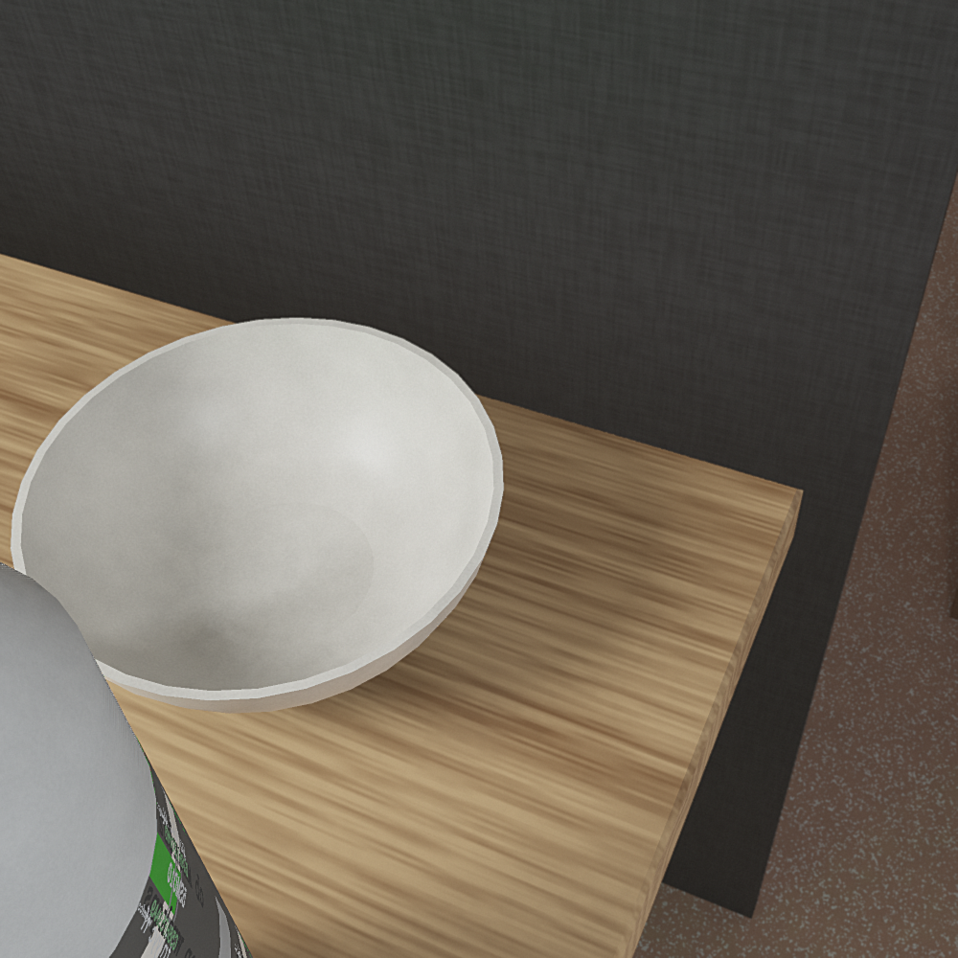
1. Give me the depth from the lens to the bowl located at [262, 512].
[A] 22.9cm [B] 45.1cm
B
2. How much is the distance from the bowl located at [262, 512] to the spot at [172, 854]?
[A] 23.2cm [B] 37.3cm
A
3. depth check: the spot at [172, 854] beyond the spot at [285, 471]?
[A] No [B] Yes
A
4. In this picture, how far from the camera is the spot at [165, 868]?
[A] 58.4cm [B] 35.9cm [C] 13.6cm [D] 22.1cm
D
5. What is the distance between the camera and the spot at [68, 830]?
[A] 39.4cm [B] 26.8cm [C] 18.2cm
C
